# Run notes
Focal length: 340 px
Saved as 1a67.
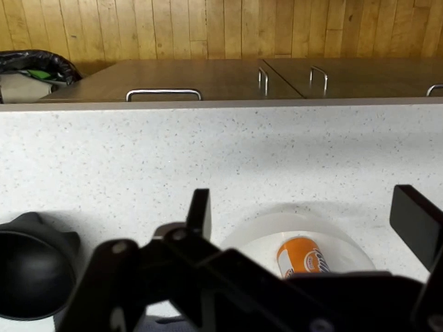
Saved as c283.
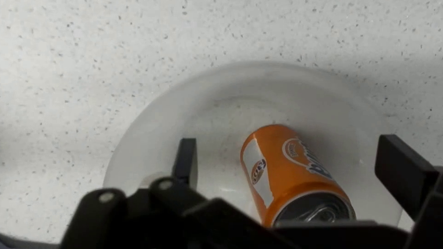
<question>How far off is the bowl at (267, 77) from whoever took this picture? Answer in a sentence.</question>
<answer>The bowl at (267, 77) sits 27.6 cm from the camera.</answer>
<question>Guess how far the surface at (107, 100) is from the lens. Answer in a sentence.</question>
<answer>Relative to the camera, the surface at (107, 100) sits at a depth of 27.4 cm.</answer>
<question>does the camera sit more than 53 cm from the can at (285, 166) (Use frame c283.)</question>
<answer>No</answer>
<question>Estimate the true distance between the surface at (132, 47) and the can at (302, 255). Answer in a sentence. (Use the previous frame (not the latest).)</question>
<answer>The surface at (132, 47) and the can at (302, 255) are 99.7 cm apart.</answer>
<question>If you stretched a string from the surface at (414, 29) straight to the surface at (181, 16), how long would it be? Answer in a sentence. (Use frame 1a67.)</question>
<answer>Between the surface at (414, 29) and the surface at (181, 16), the distance is 80.3 cm.</answer>
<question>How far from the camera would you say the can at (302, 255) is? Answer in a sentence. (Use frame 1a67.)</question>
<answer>Along the camera's viewing axis, the can at (302, 255) is 39.8 cm out.</answer>
